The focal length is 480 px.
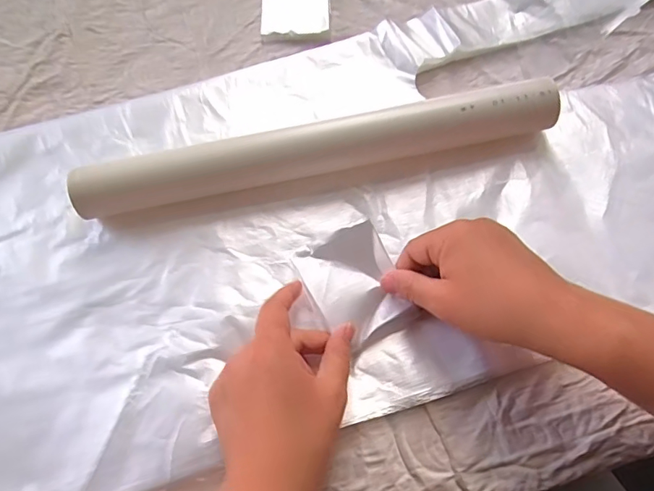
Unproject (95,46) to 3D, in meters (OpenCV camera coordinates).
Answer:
(-0.217, -0.186, 0.446)

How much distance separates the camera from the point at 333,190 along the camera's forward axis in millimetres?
370

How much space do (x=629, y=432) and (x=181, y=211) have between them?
34.4 centimetres

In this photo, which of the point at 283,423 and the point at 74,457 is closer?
the point at 283,423

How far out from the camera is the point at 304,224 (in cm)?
36.0

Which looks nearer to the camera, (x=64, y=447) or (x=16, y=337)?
(x=64, y=447)

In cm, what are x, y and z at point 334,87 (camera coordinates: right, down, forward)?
(0.6, -13.5, 40.8)

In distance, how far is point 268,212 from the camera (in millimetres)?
365

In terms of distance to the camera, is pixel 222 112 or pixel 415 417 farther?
pixel 222 112

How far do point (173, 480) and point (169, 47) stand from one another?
1.190 ft

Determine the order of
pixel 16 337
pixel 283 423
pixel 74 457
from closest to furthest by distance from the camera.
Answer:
pixel 283 423 → pixel 74 457 → pixel 16 337

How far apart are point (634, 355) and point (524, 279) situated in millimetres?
64

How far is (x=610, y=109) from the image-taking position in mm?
382

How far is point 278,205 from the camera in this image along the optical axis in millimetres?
368

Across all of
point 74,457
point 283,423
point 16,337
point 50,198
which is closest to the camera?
point 283,423

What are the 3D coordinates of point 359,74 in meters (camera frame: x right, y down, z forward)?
(0.028, -0.147, 0.410)

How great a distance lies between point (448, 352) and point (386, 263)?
2.85 inches

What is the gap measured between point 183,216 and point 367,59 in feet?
0.681

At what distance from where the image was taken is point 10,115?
0.417m

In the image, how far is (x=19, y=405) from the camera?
317mm

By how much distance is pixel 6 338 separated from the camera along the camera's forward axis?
1.100ft

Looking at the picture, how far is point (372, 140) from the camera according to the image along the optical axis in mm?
370

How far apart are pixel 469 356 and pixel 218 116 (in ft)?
0.889
